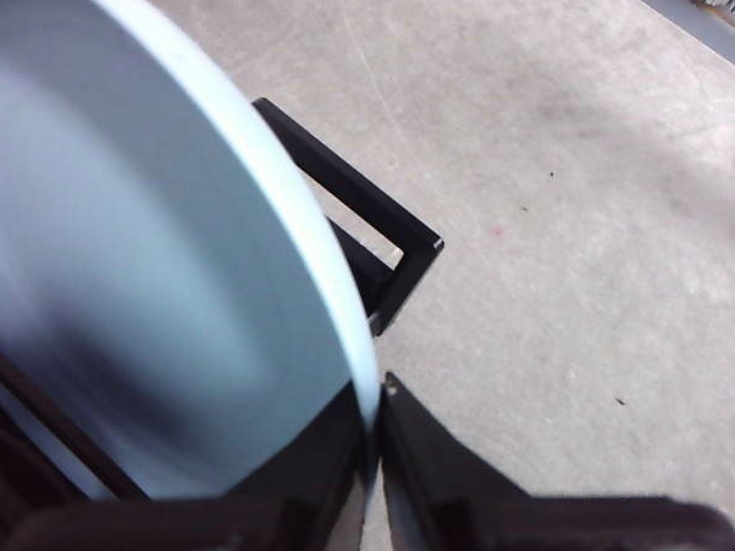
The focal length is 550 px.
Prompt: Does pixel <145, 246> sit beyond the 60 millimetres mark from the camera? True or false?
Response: true

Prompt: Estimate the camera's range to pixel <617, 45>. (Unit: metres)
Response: Somewhere near 0.574 metres.

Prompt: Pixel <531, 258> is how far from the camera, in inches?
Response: 14.9 inches from the camera.

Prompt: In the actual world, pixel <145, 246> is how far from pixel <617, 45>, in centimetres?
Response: The distance is about 58.1 centimetres.

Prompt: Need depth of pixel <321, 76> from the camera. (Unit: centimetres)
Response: It's 41.8 centimetres away.

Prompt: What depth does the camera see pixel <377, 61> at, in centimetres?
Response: Approximately 44.6 centimetres.

